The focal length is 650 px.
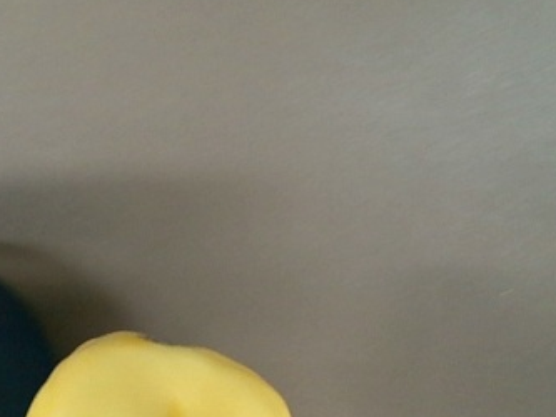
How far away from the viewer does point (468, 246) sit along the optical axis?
0.934 feet

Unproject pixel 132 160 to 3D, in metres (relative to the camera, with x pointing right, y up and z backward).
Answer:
(-0.064, 0.021, -0.283)

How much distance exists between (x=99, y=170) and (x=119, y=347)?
0.178 m

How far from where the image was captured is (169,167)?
0.283 meters

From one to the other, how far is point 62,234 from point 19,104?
0.060 m

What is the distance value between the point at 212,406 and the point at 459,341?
0.654ft

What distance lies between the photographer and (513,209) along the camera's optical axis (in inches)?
11.15

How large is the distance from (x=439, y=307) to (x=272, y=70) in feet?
0.406

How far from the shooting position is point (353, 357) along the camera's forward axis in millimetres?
289

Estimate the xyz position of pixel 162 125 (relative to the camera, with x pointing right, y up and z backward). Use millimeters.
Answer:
(-50, 35, -282)

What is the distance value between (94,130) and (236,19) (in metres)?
0.076

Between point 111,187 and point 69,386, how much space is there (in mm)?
182

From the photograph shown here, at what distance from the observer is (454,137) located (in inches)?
11.07

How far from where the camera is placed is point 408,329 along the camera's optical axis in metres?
0.288

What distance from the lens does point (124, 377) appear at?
112 millimetres

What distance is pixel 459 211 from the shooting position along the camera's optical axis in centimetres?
28.4

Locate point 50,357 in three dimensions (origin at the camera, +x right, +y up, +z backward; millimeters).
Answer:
(-100, -65, -270)

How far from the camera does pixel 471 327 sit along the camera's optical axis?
0.943ft
